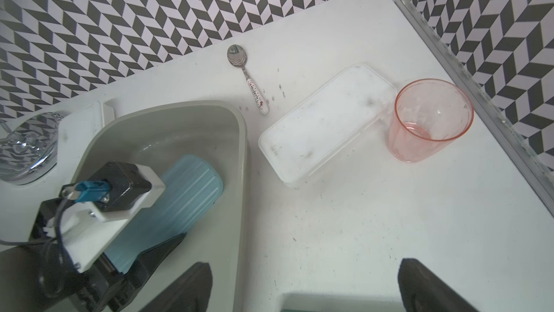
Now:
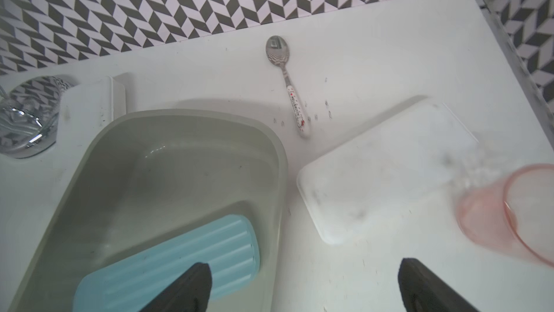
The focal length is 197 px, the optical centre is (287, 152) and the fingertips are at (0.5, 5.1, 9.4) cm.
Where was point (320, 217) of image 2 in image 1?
[278, 163]
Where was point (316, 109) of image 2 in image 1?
[272, 93]
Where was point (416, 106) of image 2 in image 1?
[344, 71]
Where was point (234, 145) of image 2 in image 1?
[207, 132]
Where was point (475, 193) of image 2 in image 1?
[393, 120]
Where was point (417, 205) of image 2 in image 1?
[358, 145]
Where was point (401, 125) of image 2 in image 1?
[334, 86]
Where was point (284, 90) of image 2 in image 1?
[245, 83]
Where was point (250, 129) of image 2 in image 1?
[216, 110]
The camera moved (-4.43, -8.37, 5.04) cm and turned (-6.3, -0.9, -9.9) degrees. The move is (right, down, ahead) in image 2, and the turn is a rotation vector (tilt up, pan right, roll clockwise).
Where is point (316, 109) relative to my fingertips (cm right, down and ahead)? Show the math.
In image 1: (272, 93)
Lens distortion: small
Corrected for the turn = (272, 93) rotated by (6.3, 0.9, 9.9) degrees = (287, 67)
Shift in y = 67 - 109 = -42 px
Pixels from centre = 67 - 152 = -85 px
Depth = (focal length * move down - pixels from centre * move ahead) / shift = (197 * (-8.37) - (-85) * 5.04) / (-42) = (-1648.89 - (-428.4)) / (-42) = -1220.49 / (-42) = 29.1 cm
Right of the camera ~ 4.3 cm
Down from the camera ~ -5.9 cm
Offset = (right, down, depth) - fingertips = (4.3, -5.9, 29.1) - (0.5, 5.1, 9.4) = (3.8, -11.0, 19.7) cm
Between the fingers? no
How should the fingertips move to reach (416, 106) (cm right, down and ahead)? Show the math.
In image 1: (344, 71)
Lens distortion: small, but non-square pixels can throw off triangulation
Depth by eye ~ 25.6 cm
Right of the camera ~ 16.7 cm
Down from the camera ~ -5.6 cm
Offset = (right, down, depth) - fingertips = (16.7, -5.6, 25.6) - (0.5, 5.1, 9.4) = (16.2, -10.7, 16.2) cm
Between the fingers? no
